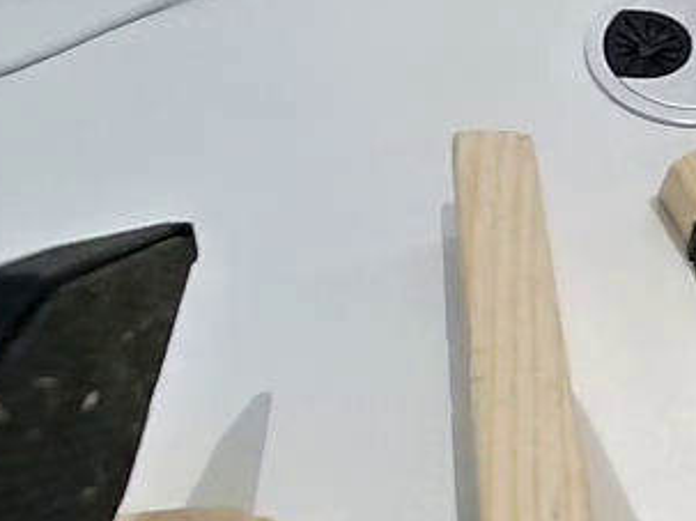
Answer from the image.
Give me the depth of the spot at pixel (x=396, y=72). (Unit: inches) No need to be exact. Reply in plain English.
The spot at pixel (x=396, y=72) appears at a camera distance of 8 in.
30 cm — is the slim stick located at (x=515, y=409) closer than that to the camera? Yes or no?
yes
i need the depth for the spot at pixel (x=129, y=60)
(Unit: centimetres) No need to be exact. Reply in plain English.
Along the camera's viewing axis, the spot at pixel (x=129, y=60) is 24 cm out.
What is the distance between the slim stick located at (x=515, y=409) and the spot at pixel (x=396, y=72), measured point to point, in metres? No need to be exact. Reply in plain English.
The slim stick located at (x=515, y=409) and the spot at pixel (x=396, y=72) are 0.13 m apart.
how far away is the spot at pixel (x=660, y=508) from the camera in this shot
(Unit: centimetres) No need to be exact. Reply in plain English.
Along the camera's viewing axis, the spot at pixel (x=660, y=508) is 14 cm out.
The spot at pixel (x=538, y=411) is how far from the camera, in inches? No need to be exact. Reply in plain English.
The camera is separated from the spot at pixel (x=538, y=411) by 5 in.
